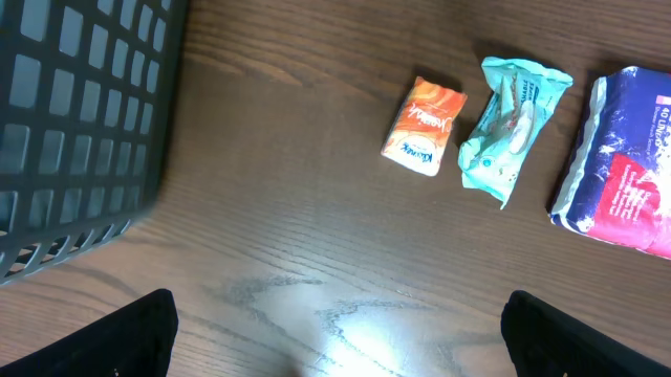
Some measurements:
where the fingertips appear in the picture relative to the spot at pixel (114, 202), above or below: Below
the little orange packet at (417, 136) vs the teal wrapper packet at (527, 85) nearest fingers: The little orange packet
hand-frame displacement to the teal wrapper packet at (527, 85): Right 6.0 inches; up 1.1 inches; forward 8.2 inches
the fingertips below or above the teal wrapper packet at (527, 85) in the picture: Below
